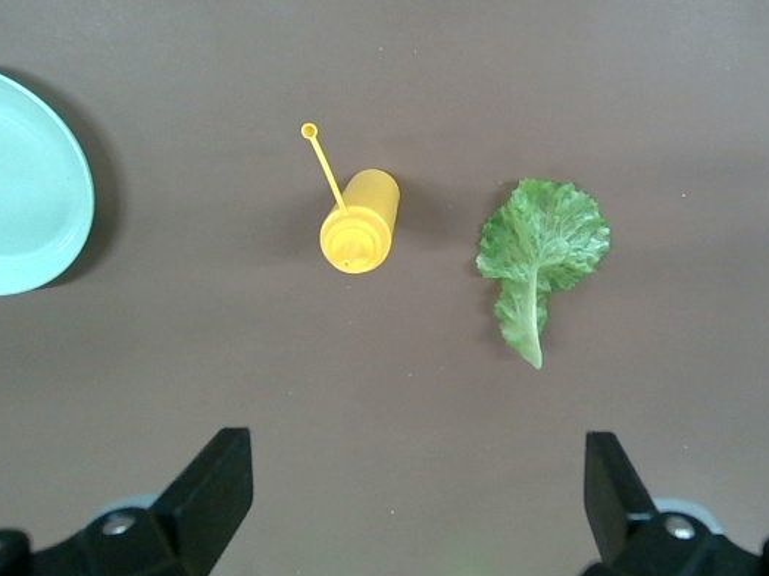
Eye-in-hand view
**Question:** In the camera's view, which way would the lettuce need to slide to line up with the yellow squeeze bottle at (358, 228): right or left?
(1) left
(2) right
**Answer:** 1

**Question:** Would nudging the lettuce a little to the right in the camera's view make the gap between the lettuce and the gripper larger or smaller?
(1) larger
(2) smaller
**Answer:** 1

